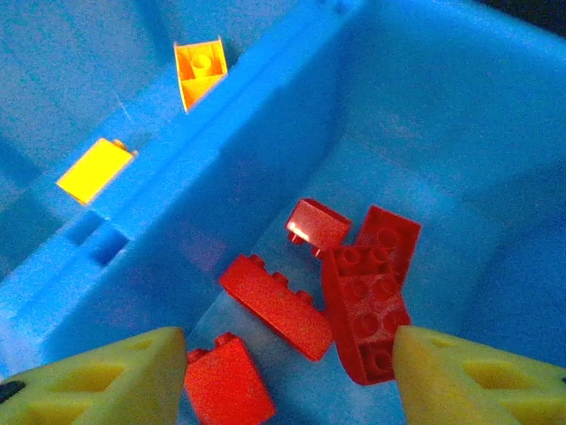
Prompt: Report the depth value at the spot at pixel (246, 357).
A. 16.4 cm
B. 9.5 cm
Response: A.

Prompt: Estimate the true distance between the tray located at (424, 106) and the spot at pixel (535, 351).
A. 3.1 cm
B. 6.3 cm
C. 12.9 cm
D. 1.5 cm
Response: C.

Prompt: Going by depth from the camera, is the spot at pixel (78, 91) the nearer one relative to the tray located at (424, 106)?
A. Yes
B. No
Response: B.

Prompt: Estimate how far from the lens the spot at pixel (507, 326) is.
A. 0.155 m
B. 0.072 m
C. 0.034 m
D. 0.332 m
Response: A.

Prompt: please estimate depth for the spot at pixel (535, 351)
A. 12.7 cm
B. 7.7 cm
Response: A.

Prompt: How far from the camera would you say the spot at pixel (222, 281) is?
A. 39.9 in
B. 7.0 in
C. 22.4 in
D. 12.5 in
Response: B.

